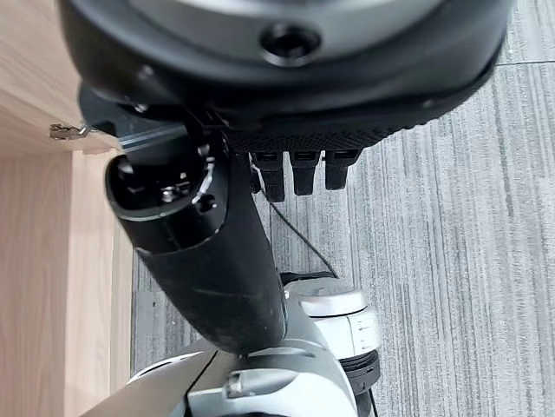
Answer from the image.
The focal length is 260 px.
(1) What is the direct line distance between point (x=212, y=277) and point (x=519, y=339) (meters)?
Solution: 0.677
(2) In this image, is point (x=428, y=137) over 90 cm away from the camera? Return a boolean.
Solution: False
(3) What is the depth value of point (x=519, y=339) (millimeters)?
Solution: 496
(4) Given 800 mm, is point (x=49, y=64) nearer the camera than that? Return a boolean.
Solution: True
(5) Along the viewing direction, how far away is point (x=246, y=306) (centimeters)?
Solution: 8.6
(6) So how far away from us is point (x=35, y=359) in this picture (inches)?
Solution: 21.7
